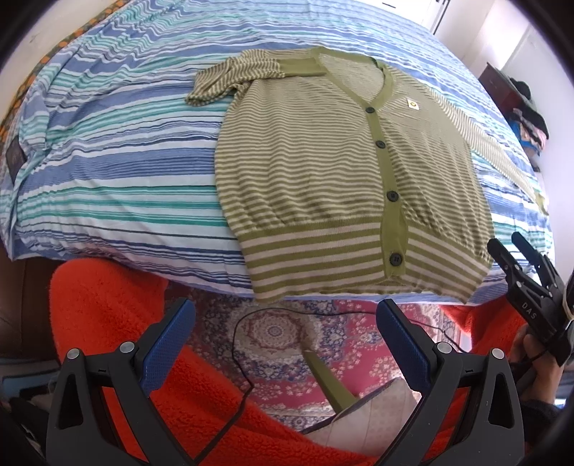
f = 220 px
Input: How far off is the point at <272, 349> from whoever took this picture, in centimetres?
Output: It's 60.5 centimetres away.
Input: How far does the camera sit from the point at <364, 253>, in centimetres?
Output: I'd estimate 22.9 centimetres.
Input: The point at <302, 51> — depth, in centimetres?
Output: It's roughly 37.2 centimetres from the lens.
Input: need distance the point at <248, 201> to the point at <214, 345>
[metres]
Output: Roughly 0.546 metres.
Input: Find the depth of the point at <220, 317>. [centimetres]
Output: I'd say 62.6 centimetres.
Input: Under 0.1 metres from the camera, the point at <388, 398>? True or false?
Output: False
